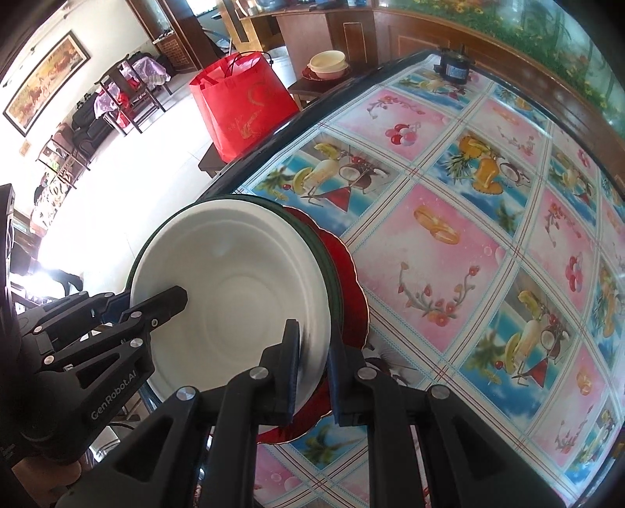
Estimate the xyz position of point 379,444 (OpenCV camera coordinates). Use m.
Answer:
(0.017, 0.045, 0.046)

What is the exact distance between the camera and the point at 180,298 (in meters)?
0.144

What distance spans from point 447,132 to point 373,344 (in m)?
0.283

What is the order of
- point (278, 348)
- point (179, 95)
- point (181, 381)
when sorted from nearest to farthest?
1. point (278, 348)
2. point (181, 381)
3. point (179, 95)

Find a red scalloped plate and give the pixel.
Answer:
(348,297)

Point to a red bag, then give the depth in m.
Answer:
[246,106], 0.463 m

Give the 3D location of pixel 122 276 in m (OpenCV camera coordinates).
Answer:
(-1.275, 0.080, 1.265)

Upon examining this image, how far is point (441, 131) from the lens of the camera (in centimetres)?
25.1

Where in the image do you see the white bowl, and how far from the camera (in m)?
[234, 274], 0.157 m

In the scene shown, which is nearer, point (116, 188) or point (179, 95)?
point (116, 188)

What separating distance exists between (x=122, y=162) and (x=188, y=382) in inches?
111.78

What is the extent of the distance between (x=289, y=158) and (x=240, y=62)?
478 millimetres

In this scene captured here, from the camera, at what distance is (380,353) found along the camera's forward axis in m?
0.187

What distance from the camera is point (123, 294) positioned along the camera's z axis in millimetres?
127

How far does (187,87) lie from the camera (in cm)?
215.3

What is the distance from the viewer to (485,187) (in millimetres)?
213

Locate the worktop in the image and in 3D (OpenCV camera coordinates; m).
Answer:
[469,235], at (0.158, -0.030, 0.202)

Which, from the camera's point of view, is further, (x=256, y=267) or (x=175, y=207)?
(x=175, y=207)

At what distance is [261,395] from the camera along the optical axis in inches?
2.75

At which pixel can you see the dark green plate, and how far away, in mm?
(330, 270), 148 mm

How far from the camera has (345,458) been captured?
158mm

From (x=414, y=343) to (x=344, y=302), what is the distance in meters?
0.081
